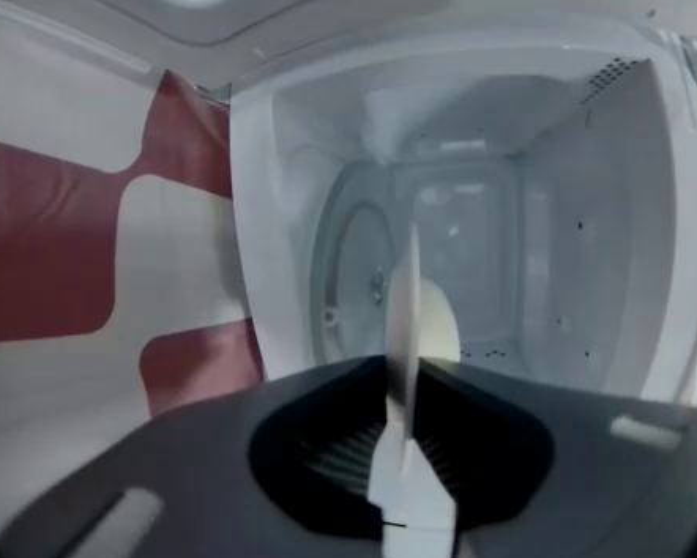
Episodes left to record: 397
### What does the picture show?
A sideways view into an open, white-walled microwave with a round turntable, with a dark gripper in front and a red and white patterned surface to the left.

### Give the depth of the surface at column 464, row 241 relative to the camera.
Around 312 millimeters

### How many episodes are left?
397 episodes

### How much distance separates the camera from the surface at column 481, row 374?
Around 76 millimeters

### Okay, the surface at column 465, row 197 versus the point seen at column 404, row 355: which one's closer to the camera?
The point seen at column 404, row 355

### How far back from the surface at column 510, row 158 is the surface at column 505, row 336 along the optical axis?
Around 84 millimeters

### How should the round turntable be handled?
Lift it with a steady grip on its rim and keep it level, so it doesn't slip or knock against the walls.

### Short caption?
Gripper facing an open microwave

